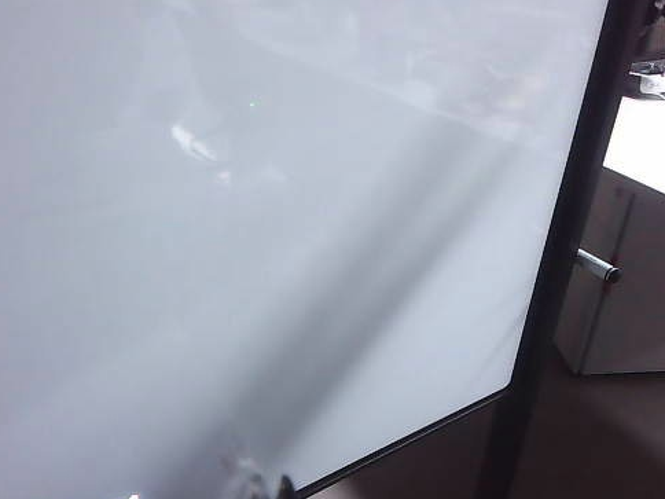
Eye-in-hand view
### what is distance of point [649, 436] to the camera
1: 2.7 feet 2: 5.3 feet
2: 5.3 feet

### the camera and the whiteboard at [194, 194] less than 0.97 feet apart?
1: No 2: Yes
1: No

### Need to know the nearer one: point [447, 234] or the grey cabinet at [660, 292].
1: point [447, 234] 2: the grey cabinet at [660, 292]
1: point [447, 234]

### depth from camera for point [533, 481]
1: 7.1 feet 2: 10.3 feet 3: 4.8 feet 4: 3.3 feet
3: 4.8 feet

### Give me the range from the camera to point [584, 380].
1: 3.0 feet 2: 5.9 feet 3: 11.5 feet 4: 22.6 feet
2: 5.9 feet

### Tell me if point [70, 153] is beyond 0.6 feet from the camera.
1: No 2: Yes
2: Yes

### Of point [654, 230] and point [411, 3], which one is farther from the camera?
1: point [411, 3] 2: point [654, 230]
2: point [654, 230]

